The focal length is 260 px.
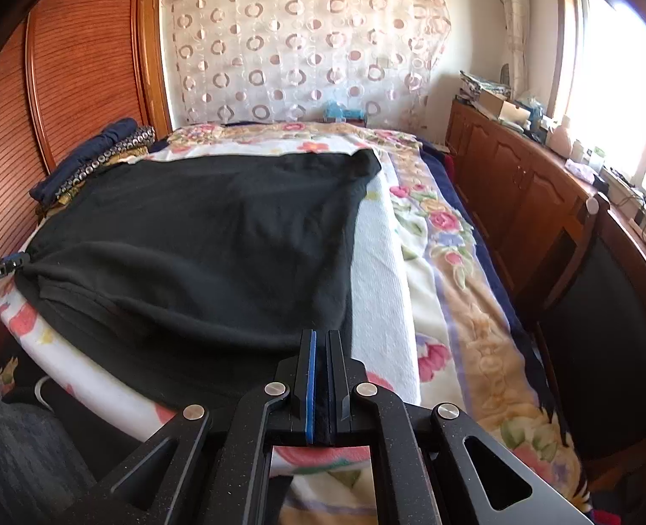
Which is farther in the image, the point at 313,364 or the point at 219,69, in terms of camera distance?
the point at 219,69

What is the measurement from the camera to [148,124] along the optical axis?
3.589 feet

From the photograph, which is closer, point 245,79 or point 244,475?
point 244,475

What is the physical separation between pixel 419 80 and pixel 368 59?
15.98 inches

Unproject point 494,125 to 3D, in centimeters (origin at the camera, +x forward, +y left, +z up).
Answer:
(114.0, -98.4, 80.0)

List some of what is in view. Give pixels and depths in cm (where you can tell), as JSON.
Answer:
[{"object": "black garment", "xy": [203, 238]}, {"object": "bed", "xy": [454, 289], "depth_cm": 53.2}]

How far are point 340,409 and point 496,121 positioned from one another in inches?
66.81

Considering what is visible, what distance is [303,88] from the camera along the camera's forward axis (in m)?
1.72

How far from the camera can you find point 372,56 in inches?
58.26

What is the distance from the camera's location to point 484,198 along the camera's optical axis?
1.33m

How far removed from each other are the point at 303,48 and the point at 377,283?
2.04 meters

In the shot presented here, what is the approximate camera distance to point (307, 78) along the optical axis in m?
1.66

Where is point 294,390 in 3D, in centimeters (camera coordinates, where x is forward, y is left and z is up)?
(7.5, 0.9, -3.9)

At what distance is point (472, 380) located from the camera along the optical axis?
1.252ft

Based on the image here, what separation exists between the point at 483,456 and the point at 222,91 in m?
2.38

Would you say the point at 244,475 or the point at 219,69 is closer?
the point at 244,475

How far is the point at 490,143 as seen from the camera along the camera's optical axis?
1.21 metres

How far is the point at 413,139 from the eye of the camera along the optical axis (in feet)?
4.18
